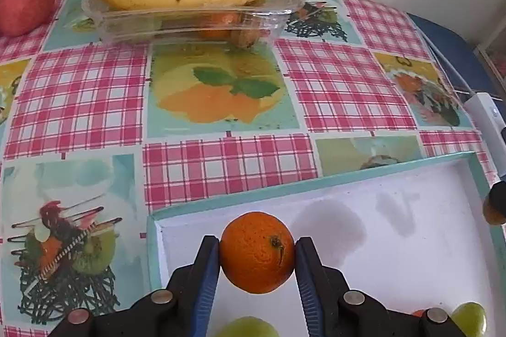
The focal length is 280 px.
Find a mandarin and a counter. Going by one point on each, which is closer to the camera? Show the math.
Mandarin: at (257, 251), depth ≈ 10.6 cm
Counter: at (75, 103), depth ≈ 18.9 cm
Compare the depths: 10.6 < 18.9
Closer: mandarin
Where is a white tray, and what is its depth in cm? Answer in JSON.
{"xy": [410, 167], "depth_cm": 20.3}
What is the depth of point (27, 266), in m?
0.139
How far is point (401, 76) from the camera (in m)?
0.287
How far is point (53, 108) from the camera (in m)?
0.184
